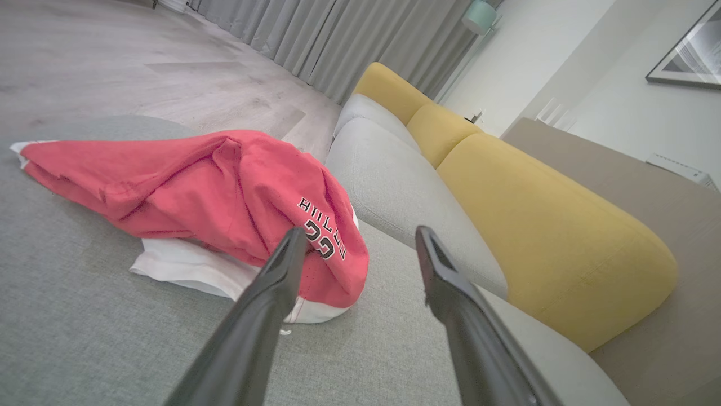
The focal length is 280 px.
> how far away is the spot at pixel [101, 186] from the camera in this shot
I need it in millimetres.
approx. 197 millimetres
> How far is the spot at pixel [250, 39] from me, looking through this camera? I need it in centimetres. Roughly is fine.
approx. 312 centimetres
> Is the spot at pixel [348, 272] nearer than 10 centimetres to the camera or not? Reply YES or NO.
NO
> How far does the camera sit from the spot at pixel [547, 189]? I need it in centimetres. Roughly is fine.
approx. 91 centimetres
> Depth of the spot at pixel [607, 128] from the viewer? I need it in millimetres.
approx. 1486 millimetres
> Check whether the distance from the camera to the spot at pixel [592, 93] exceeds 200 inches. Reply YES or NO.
NO
